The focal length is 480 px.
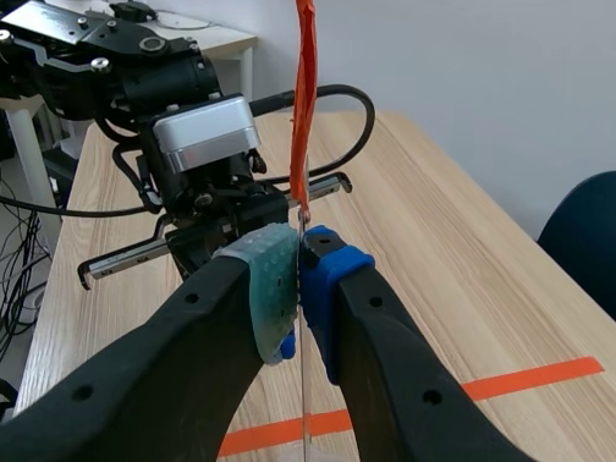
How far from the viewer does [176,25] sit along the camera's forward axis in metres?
1.419

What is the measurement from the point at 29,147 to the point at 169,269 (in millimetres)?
613

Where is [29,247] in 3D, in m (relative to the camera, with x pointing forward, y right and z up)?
(1.418, -0.793, -0.047)

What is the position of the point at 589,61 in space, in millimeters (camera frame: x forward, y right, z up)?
(900, 556, 336)

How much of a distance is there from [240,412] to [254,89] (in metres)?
1.228

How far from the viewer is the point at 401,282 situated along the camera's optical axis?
1.818 ft

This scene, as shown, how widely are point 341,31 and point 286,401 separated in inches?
40.45

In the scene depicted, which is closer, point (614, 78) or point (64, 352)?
point (64, 352)

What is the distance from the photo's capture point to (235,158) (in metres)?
0.276

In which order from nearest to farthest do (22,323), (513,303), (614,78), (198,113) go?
(198,113), (513,303), (614,78), (22,323)

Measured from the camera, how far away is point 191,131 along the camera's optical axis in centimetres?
20.8

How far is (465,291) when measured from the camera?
1.789 ft

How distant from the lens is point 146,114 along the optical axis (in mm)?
297

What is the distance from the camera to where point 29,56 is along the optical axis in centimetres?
29.6

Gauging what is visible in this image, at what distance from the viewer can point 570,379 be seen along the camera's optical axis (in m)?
0.445

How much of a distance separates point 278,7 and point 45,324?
42.64 inches

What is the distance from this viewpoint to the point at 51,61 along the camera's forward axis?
11.58 inches

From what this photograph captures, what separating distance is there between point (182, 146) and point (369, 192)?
534 mm

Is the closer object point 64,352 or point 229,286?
point 229,286

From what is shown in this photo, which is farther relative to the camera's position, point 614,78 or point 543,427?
point 614,78

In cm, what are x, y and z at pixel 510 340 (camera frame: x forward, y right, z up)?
(48.5, 21.2, -11.5)

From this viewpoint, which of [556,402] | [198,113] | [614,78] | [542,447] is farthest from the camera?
[614,78]

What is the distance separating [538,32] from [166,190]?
3.070 ft
